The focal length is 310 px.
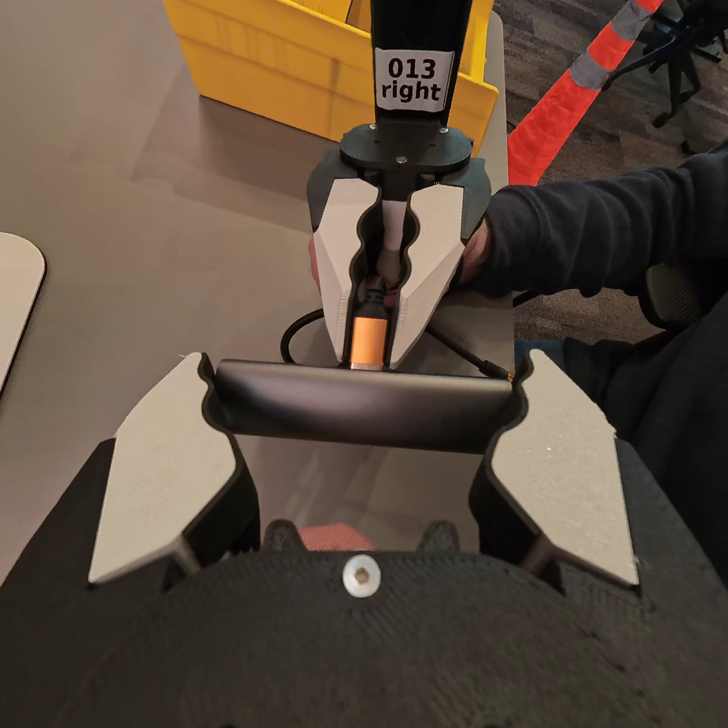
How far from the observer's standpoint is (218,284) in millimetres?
265

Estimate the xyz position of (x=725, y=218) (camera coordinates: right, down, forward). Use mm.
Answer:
(324, -130, 273)

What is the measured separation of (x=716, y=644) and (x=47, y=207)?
406mm

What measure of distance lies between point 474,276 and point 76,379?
34.0cm

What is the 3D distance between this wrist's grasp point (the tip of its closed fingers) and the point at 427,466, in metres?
0.168

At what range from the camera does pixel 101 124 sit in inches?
10.87

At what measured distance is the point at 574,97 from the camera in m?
0.986

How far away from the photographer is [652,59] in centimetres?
169.5

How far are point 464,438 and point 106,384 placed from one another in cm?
25.6

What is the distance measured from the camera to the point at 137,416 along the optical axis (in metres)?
0.085

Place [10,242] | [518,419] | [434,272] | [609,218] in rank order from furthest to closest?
[609,218] > [10,242] > [434,272] > [518,419]

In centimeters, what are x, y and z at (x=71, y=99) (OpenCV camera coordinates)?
(-26.4, -23.9, 27.6)

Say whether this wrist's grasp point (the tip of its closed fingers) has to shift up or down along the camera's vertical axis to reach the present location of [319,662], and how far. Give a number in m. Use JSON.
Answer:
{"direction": "down", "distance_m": 0.050}

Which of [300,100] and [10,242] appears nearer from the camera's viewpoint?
[10,242]

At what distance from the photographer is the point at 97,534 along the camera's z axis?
2.30 inches

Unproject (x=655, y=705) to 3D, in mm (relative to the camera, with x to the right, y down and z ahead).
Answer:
(38, 44, 40)

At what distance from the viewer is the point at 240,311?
0.263m

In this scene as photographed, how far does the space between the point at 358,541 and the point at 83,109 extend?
0.420 metres

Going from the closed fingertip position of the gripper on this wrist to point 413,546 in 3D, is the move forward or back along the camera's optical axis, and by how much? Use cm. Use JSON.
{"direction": "forward", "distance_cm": 10.4}

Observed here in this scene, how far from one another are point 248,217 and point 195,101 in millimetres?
139

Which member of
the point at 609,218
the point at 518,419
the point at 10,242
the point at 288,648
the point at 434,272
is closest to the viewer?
the point at 288,648

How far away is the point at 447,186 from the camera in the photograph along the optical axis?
153 mm

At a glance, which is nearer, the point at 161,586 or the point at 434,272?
the point at 161,586

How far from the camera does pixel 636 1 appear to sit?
2.638 feet

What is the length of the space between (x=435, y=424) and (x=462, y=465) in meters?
0.185

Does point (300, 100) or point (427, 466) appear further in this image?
point (300, 100)

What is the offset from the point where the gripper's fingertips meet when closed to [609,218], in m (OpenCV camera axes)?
(0.222, -0.121, 0.134)
